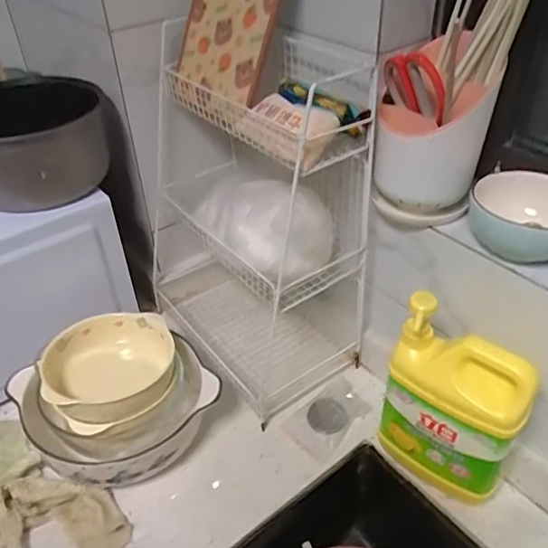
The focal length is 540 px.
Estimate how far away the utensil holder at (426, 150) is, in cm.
60.2
